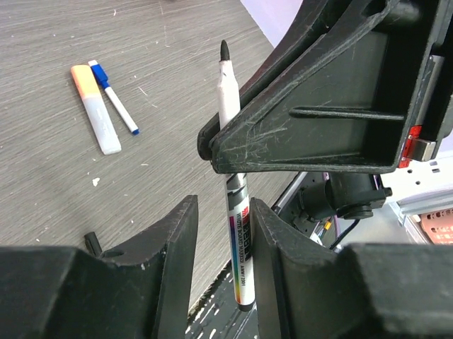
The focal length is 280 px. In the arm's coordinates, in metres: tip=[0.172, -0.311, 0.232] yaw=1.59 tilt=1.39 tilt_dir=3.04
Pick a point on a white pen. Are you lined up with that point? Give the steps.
White pen: pixel (236, 191)
Spot straight below the gripper: (222, 202)
Gap right in the image ≈ -0.013 m (measured parallel to the ground, though from here the point appears right of the landing spot)
Gap up in the image ≈ -0.008 m (measured parallel to the ground, though from here the point appears above the landing spot)
Image right, in the arm's axes = (cos(yaw), sin(yaw)) = (cos(1.59), sin(1.59)) = (-0.019, 1.000)
Image up, in the arm's axes = (-sin(yaw), cos(yaw)) = (-1.000, -0.019)
Move = gap right × image right + gap up × image up = -0.013 × (-0.019, 1.000) + (-0.008) × (-1.000, -0.019) = (0.008, -0.013) m
New position = tip + move = (0.172, -0.311) + (0.008, -0.013) = (0.180, -0.324) m
Distance to move = √(0.008² + (-0.013)²) = 0.015 m
Lined up (within 0.02 m)? 0.015 < 0.02, so yes
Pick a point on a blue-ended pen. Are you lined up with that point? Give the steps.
Blue-ended pen: pixel (101, 77)
Spot straight below the gripper: (222, 202)
Gap right in the image ≈ -0.066 m
Gap up in the image ≈ 0.216 m
Image right, in the arm's axes = (cos(yaw), sin(yaw)) = (cos(1.59), sin(1.59)) = (-0.019, 1.000)
Image up, in the arm's axes = (-sin(yaw), cos(yaw)) = (-1.000, -0.019)
Move = gap right × image right + gap up × image up = -0.066 × (-0.019, 1.000) + 0.216 × (-1.000, -0.019) = (-0.215, -0.070) m
New position = tip + move = (0.172, -0.311) + (-0.215, -0.070) = (-0.043, -0.381) m
Distance to move = √((-0.215)² + (-0.070)²) = 0.226 m
Lined up (within 0.02 m)? 0.226 ≥ 0.02, so no
